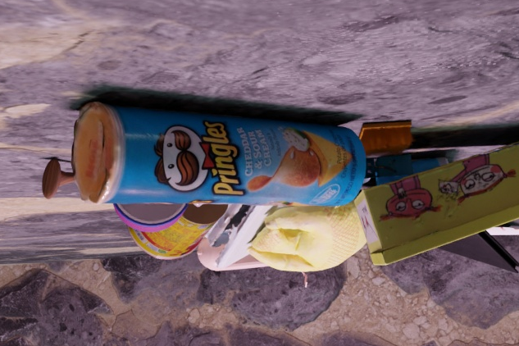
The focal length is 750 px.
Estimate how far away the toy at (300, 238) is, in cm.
88.0
